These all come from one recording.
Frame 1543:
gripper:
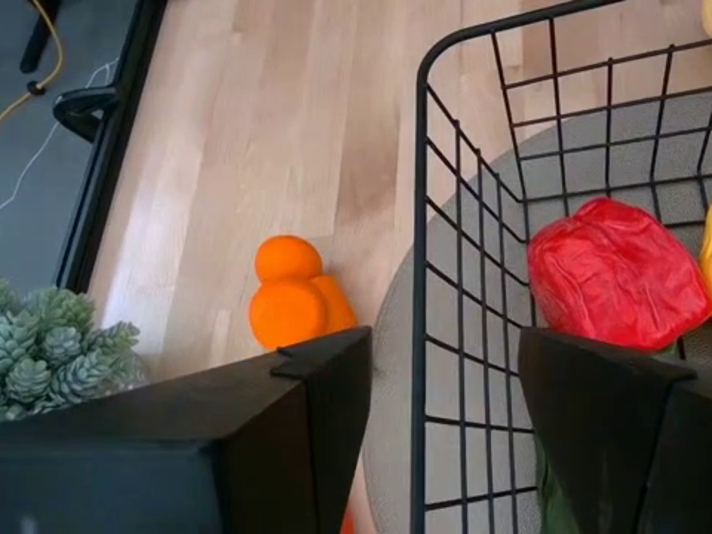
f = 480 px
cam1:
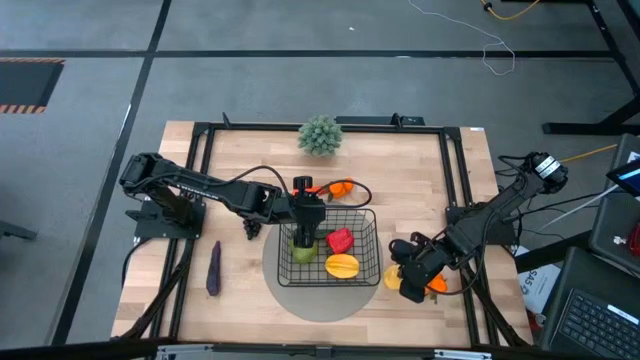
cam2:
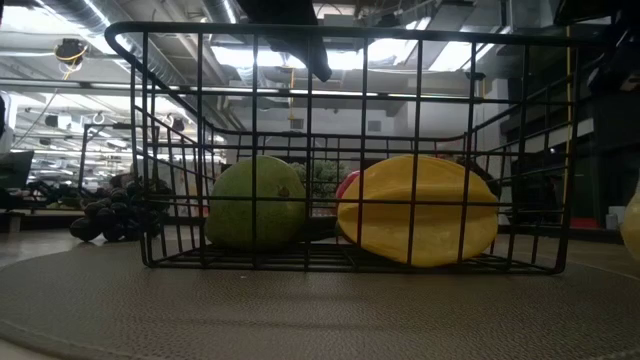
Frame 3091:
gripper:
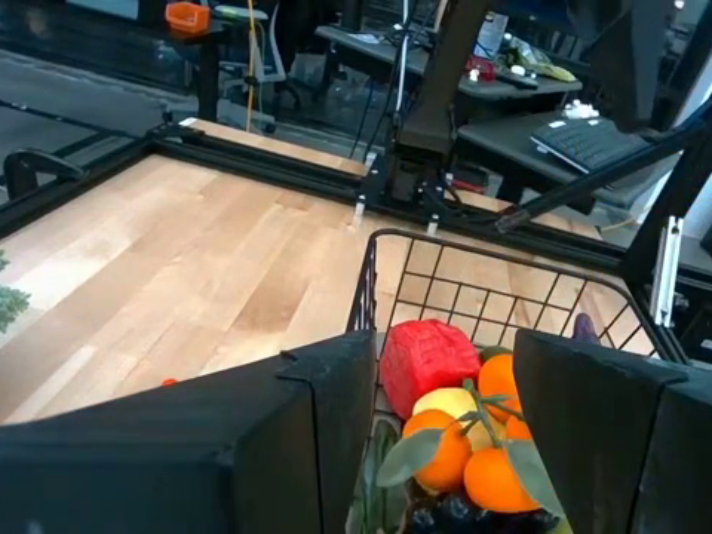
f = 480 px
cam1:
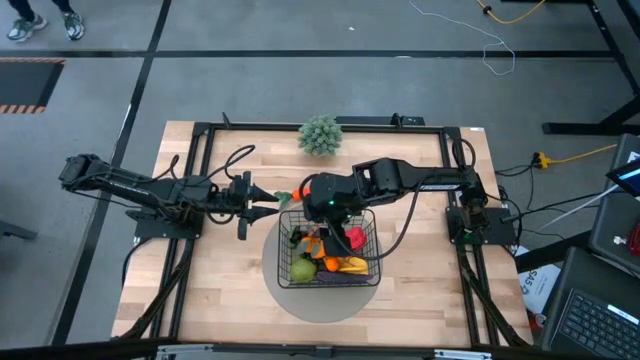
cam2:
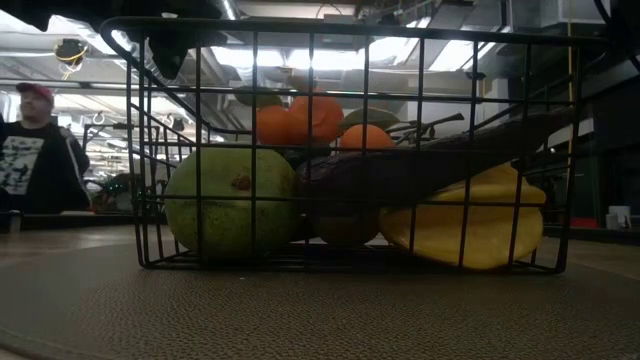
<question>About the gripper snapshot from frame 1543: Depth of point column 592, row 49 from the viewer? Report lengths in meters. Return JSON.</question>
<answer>{"value_m": 0.327}</answer>
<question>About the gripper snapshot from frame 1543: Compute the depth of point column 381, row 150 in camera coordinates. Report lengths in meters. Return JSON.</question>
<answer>{"value_m": 0.376}</answer>
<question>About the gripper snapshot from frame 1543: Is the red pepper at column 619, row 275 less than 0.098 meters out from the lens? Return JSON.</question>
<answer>{"value": false}</answer>
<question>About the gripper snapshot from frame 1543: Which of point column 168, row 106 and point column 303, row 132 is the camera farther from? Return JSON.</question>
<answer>{"value": "point column 168, row 106"}</answer>
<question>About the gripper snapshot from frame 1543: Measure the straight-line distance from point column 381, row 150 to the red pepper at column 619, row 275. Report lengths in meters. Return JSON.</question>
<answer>{"value_m": 0.219}</answer>
